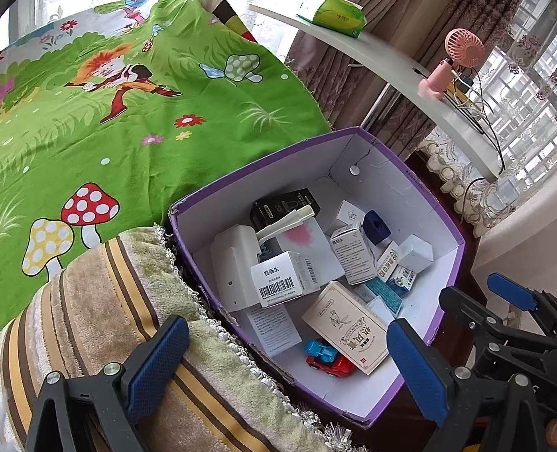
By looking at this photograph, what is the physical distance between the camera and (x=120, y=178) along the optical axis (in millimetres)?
194

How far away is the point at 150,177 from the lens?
7.93 inches

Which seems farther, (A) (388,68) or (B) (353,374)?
(A) (388,68)

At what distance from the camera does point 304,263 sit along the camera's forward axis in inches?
9.18

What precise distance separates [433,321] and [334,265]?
0.138 m

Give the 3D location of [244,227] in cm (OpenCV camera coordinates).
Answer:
(-3.5, 0.2, 24.8)

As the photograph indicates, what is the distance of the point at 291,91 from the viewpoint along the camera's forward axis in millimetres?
320

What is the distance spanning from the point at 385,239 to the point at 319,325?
223 millimetres

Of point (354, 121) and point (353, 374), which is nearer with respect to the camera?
point (353, 374)

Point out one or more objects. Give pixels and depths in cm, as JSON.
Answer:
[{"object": "striped cushion", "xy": [139, 315], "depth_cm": 9.7}, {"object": "white barcode carton", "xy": [281, 278], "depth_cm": 20.2}, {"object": "beige carton", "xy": [349, 331], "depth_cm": 22.4}, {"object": "toy car", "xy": [327, 358], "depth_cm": 23.7}, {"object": "dark blue block", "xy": [376, 226], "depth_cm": 37.7}, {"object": "purple box", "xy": [445, 227], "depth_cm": 30.5}]

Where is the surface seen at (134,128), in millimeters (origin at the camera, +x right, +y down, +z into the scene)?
(-164, -114, 231)

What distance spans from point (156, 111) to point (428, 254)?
1.373ft

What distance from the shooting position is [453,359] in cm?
81.3

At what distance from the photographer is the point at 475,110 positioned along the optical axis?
0.531 meters

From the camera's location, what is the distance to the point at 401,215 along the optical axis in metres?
0.360

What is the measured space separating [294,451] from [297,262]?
16.0 centimetres

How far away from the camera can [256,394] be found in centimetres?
9.2

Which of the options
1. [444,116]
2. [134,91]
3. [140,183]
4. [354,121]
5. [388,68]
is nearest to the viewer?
[140,183]
